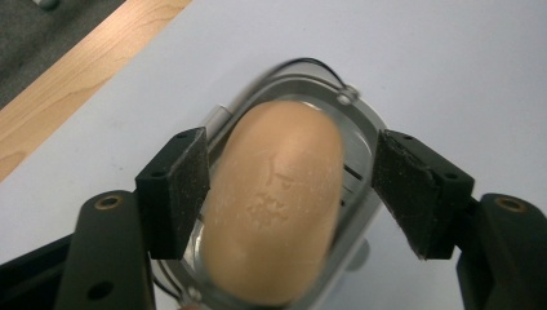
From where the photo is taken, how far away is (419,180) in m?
0.08

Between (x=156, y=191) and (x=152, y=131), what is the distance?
5.15 inches

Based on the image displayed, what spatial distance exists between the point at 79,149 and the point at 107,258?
0.17 meters

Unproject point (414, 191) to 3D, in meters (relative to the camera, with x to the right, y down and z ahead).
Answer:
(0.042, 0.011, 0.082)

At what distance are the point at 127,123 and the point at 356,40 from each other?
172 millimetres

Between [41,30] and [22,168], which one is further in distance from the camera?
[41,30]

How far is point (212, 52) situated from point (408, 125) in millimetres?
146

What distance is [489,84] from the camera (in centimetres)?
19.1

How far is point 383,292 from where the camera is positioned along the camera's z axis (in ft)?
0.53

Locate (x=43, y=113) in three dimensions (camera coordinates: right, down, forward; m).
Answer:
(-0.182, -0.033, 0.220)

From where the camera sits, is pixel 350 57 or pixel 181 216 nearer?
pixel 181 216

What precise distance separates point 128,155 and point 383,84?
18.0 centimetres

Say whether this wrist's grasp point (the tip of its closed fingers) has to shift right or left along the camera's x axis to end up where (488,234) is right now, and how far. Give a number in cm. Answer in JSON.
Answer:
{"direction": "right", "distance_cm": 4.4}

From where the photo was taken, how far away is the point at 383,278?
0.536 feet

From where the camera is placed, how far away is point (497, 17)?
203mm

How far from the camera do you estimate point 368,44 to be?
0.20 meters

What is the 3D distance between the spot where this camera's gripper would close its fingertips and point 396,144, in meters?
0.04

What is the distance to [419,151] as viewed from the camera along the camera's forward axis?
8.7cm

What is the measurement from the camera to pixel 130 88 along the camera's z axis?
0.648 ft

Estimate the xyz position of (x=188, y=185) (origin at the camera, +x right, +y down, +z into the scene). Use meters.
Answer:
(-0.026, 0.009, 0.086)

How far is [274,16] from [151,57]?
95mm

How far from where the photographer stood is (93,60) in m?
0.23

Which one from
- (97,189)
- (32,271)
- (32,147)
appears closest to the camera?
(32,271)

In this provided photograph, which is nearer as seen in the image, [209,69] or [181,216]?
[181,216]

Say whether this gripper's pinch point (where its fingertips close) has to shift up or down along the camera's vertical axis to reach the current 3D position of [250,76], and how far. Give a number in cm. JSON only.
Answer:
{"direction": "up", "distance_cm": 5.1}

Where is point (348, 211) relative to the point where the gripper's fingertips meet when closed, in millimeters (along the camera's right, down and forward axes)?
(42, 39, 66)

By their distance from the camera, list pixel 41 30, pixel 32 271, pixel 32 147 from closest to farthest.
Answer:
pixel 32 271 < pixel 32 147 < pixel 41 30
